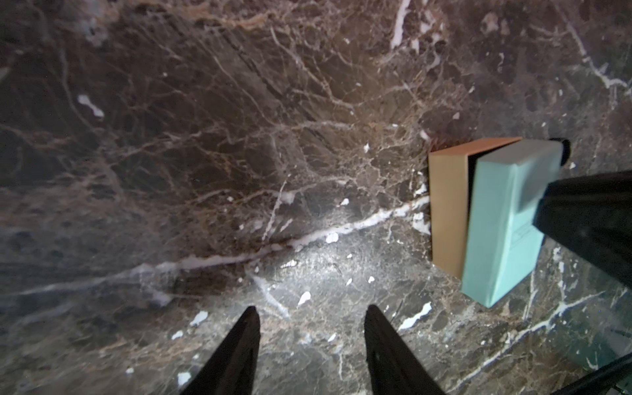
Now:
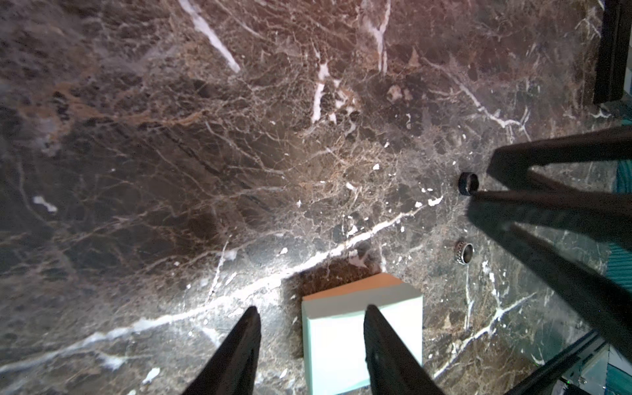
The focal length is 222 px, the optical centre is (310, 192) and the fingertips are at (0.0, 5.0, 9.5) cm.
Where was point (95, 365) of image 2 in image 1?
[142, 298]
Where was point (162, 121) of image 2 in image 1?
[222, 20]
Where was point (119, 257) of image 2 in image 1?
[169, 182]
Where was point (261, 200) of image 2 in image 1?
[325, 138]
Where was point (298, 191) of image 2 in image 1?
[367, 133]
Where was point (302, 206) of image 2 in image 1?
[369, 152]
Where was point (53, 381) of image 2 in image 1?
[100, 309]
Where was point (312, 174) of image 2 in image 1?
[384, 113]
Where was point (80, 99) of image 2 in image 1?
out of view
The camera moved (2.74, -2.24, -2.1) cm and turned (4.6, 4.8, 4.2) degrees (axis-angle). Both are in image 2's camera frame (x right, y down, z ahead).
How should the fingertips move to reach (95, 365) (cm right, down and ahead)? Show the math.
In image 1: (142, 298)
Lens distortion: small, but non-square pixels can throw off triangulation
Estimated depth ≈ 10.9 cm
Right of the camera ≈ -10.6 cm
Down from the camera ≈ 8.0 cm
From the fingertips = (right, down, depth) - fingertips = (-10.6, 8.0, 10.9) - (0.0, 5.0, 9.5) = (-10.6, 3.0, 1.4) cm
Would the fingertips close on that exact spot? no
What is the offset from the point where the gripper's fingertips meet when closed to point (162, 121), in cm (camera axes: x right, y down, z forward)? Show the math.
In image 1: (222, 20)
Lens distortion: small
Without the rotation = (222, 20) rotated by (-4.6, -4.8, -4.2) degrees = (194, 48)
Parallax in y = 48 - 121 = -73 px
Pixels from centre = 48 - 192 = -144 px
Depth = (focal length · move down - pixels from centre · move ahead) / parallax = (222 · (-2.24) - (-144) · (-2.1)) / (-73) = (-497.28 - 302.4) / (-73) = -799.68 / (-73) = 11.0 cm
Right of the camera ≈ -7.3 cm
Down from the camera ≈ -3.2 cm
From the fingertips = (right, down, depth) - fingertips = (-7.3, -3.2, 11.0) - (0.0, 5.0, 9.5) = (-7.3, -8.2, 1.5) cm
Would the fingertips close on that exact spot? no
